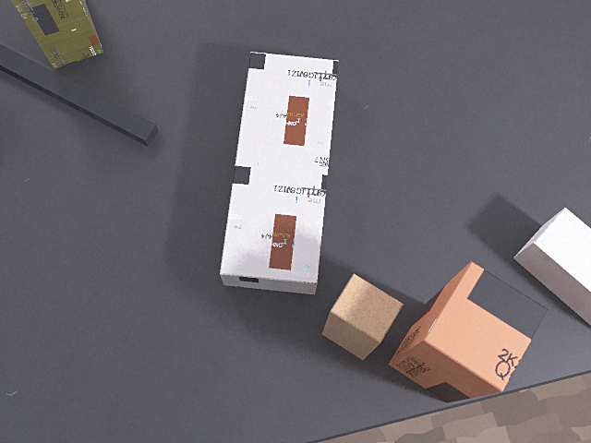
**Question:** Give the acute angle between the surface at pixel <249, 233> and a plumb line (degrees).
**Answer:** 90

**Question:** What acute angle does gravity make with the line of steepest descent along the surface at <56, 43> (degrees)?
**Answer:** 0

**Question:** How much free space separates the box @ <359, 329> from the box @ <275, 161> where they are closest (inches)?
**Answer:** 0.8

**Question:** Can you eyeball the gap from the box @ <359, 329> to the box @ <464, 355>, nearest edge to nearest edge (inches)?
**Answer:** 0.7

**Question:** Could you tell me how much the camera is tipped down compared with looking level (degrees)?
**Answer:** 73

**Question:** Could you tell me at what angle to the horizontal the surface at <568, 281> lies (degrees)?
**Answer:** 90

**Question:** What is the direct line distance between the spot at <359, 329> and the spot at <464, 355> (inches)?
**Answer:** 2.6

